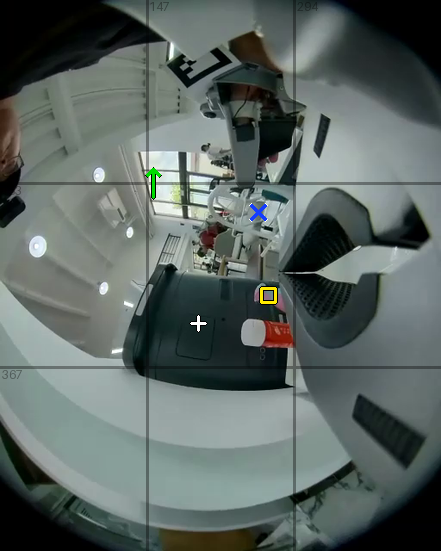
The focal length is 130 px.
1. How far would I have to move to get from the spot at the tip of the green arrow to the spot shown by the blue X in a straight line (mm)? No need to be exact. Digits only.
5355
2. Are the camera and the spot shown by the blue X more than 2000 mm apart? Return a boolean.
False
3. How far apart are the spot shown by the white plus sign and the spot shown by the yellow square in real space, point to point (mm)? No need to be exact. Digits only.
287
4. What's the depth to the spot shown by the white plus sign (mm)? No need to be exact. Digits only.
467
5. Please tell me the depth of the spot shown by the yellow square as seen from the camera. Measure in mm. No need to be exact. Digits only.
304
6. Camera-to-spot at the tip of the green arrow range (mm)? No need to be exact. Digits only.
3979
